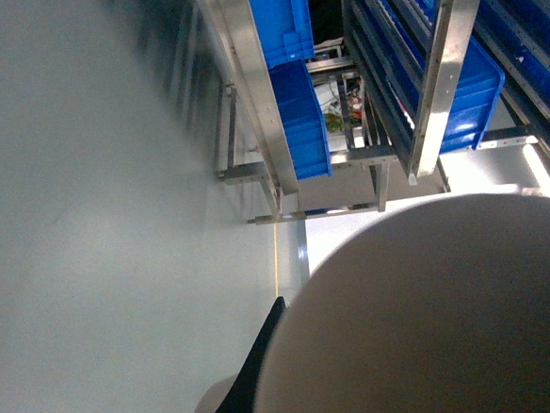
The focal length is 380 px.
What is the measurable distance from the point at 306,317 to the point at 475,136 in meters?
1.548

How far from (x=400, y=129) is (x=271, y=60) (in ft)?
2.465

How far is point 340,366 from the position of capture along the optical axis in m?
0.071

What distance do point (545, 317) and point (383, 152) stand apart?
5.646 feet

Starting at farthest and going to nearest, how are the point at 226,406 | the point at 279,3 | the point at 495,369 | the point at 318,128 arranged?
the point at 318,128 > the point at 279,3 > the point at 226,406 > the point at 495,369

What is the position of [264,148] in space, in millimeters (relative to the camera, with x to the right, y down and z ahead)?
(-37, -200, 1323)

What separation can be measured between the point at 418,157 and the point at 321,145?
14.87 inches

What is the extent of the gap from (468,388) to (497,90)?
1409 millimetres

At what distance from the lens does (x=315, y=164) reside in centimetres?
150.1

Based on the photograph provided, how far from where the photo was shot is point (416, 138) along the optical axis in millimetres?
1354

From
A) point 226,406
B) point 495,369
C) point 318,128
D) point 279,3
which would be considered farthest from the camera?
point 318,128

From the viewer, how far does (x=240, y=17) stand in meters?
0.923

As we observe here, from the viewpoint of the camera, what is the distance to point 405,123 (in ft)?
5.219

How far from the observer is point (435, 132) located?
131.1 centimetres

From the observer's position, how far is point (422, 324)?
0.222 ft

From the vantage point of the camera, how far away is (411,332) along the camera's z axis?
68mm

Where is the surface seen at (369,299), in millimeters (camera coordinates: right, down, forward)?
(19, 19, 75)

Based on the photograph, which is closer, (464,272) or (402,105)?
(464,272)

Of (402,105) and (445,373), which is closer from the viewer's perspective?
(445,373)

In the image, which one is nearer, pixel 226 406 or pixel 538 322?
pixel 538 322

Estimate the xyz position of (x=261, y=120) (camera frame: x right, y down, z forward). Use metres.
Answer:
(-0.043, -0.271, 1.206)

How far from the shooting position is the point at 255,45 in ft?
3.242

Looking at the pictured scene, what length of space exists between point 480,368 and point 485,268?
0.019 meters
